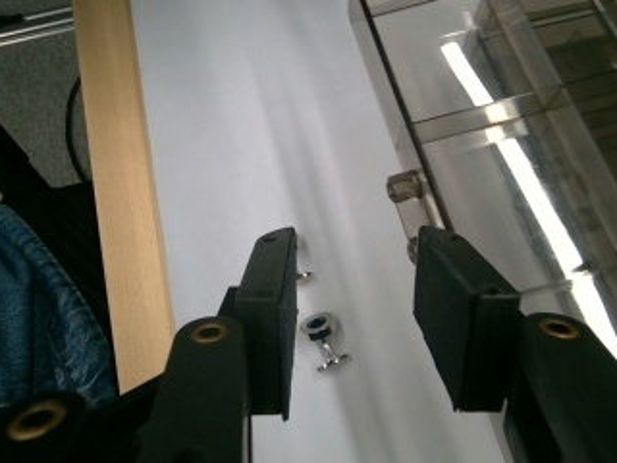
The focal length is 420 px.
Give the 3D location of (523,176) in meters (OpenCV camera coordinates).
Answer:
(0.124, -0.032, 0.238)

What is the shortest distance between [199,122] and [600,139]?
213 millimetres

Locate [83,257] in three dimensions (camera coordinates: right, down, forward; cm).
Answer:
(-17.5, 2.0, 33.1)

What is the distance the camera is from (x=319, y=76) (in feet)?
0.885

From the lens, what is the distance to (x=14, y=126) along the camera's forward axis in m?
1.075

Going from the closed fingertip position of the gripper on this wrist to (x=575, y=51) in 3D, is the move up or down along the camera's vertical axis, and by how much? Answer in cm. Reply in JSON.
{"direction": "up", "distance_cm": 8.1}

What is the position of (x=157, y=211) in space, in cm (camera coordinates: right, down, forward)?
(-8.8, -1.2, 24.8)

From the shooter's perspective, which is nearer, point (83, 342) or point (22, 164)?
point (83, 342)

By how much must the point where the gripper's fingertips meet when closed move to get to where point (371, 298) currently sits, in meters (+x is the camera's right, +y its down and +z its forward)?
(0.021, 0.029, 0.110)

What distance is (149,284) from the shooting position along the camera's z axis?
254mm

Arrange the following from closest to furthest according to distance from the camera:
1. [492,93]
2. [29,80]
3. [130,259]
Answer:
[492,93]
[130,259]
[29,80]

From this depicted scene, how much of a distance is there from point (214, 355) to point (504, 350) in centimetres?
4.9

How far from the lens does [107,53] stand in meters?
0.310

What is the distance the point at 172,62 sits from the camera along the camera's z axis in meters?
0.280

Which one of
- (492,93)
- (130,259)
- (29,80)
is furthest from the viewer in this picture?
(29,80)

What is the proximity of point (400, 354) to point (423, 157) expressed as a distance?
11.2 cm

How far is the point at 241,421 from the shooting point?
5.1 cm

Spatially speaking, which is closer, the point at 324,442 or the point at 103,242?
the point at 324,442

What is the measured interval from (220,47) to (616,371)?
284 mm

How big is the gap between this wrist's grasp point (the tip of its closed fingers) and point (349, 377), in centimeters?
11.9

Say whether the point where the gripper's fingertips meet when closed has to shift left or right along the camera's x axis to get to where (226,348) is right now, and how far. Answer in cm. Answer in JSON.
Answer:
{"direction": "left", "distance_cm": 2.5}

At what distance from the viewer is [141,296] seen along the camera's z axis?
25.2cm

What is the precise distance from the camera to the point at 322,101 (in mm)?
263

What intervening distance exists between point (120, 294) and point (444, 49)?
10.09 inches

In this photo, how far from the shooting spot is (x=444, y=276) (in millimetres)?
82

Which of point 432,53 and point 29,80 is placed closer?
point 432,53

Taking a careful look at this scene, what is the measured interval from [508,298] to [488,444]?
0.538 ft
